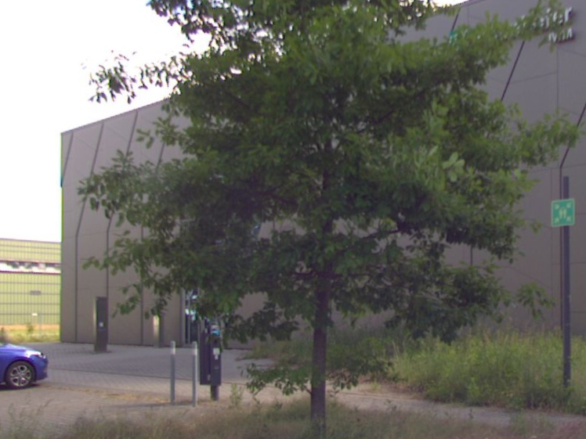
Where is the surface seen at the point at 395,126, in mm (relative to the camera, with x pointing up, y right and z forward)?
(953, 1098, 8347)

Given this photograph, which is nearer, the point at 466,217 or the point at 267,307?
the point at 466,217

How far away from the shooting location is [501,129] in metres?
7.80

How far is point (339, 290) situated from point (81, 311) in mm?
30518

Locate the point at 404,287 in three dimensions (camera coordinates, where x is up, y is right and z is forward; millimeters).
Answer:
(-738, 1248, 8607)

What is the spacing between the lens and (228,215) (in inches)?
321

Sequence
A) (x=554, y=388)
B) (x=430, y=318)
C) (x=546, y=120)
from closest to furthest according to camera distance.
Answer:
(x=546, y=120) < (x=430, y=318) < (x=554, y=388)

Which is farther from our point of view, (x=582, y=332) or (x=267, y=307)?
(x=582, y=332)

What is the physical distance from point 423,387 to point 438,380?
0.31m

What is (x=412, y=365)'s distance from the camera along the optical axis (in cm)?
1550

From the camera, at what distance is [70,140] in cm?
3838

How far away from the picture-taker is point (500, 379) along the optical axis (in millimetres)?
12521

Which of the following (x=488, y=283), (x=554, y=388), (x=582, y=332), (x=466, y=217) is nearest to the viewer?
(x=466, y=217)

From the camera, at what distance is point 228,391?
15593mm

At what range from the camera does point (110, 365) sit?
23.7 meters

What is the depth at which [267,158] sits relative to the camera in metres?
6.99

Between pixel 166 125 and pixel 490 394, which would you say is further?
pixel 490 394

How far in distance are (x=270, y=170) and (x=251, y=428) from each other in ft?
13.2

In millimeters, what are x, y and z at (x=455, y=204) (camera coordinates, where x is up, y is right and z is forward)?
(129, 1421, 6746)

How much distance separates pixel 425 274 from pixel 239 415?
3871 mm

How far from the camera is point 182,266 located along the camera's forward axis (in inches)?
344

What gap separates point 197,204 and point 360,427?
9.98 ft

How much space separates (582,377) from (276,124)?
8150mm
